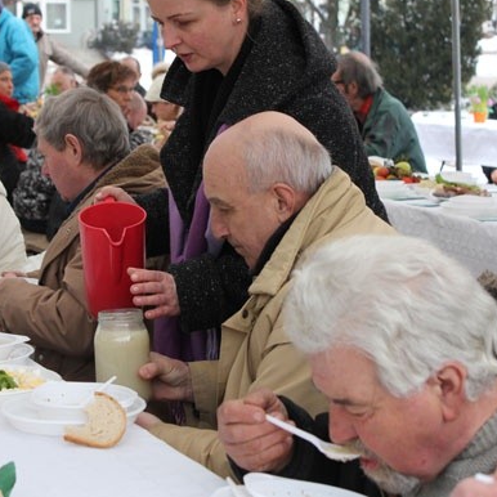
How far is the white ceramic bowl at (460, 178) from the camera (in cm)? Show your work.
Edge pixels: (439, 174), (476, 179)
Physical size ≈ 20.9 cm
Size in the image = √((476 - 439)² + (179 - 174)²) = 37 px
Focal length ≈ 1180 px
Distance = focal length × physical size / size in the image = 1180 × 20.9 / 37 = 666.5 cm
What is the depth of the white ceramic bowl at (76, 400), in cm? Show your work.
Edge pixels: (30, 400), (141, 400)
Physical size ≈ 21.6 cm
Size in the image = 141 - 30 = 111 px
Distance = focal length × physical size / size in the image = 1180 × 21.6 / 111 = 229.6 cm
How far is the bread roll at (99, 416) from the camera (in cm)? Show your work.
Edge pixels: (112, 396), (74, 443)
Physical size ≈ 11.0 cm
Size in the image = √((112 - 74)² + (443 - 396)²) = 60 px
Distance = focal length × physical size / size in the image = 1180 × 11.0 / 60 = 216.3 cm
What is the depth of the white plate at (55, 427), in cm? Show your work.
Edge pixels: (1, 410), (141, 412)
Physical size ≈ 26.4 cm
Size in the image = √((141 - 1)² + (412 - 410)²) = 140 px
Distance = focal length × physical size / size in the image = 1180 × 26.4 / 140 = 222.5 cm
